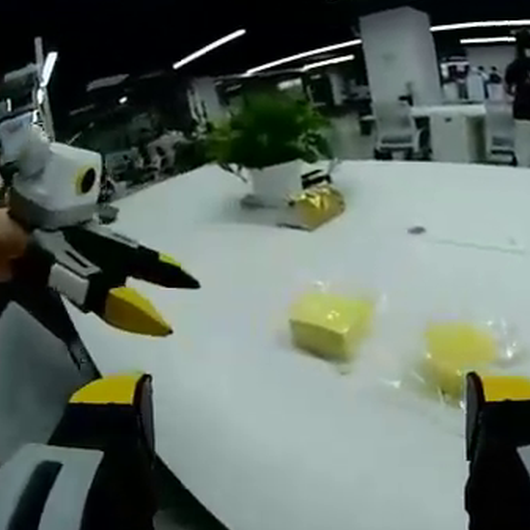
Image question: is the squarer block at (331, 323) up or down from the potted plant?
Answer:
Down
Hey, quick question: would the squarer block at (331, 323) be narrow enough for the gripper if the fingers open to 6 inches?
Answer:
Yes
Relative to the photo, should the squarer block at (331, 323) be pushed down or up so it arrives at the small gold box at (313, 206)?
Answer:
Up
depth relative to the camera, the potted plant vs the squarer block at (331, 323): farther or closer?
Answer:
Farther
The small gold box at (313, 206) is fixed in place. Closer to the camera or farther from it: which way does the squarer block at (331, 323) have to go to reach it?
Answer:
Farther
